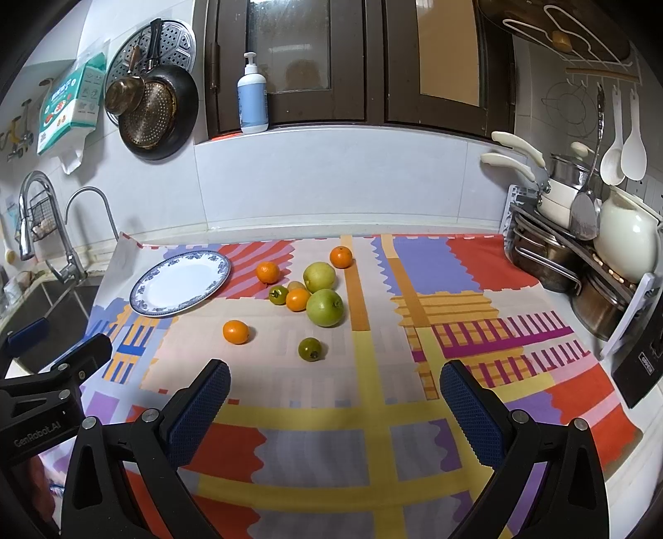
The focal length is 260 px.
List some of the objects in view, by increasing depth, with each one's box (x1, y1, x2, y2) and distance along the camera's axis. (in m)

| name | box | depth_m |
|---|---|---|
| small green fruit | [298, 337, 323, 362] | 0.281 |
| green apple | [306, 289, 344, 327] | 0.318 |
| small green fruit | [269, 285, 288, 305] | 0.366 |
| green apple | [303, 262, 336, 293] | 0.376 |
| blue and white plate | [130, 250, 231, 317] | 0.426 |

